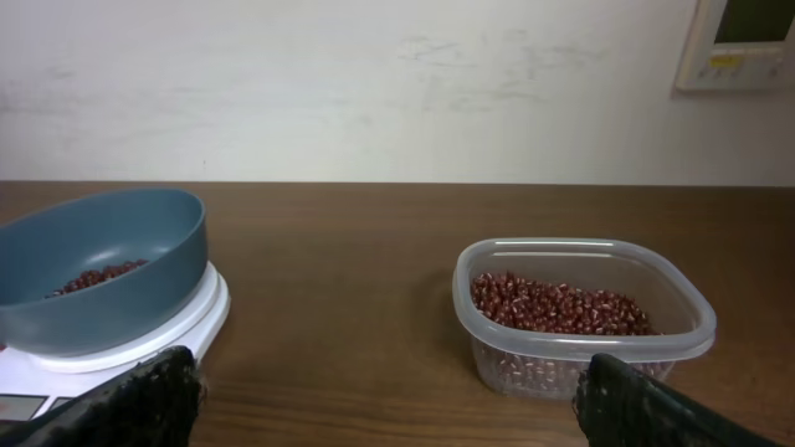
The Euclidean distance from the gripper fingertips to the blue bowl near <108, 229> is 38 cm.
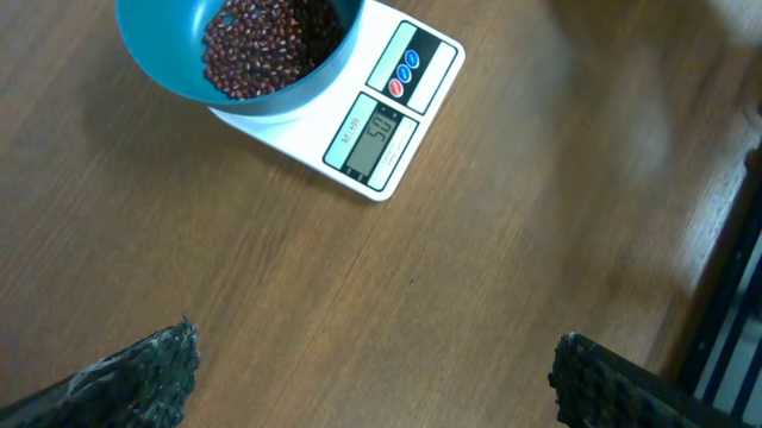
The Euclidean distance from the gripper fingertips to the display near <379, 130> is 24 cm.
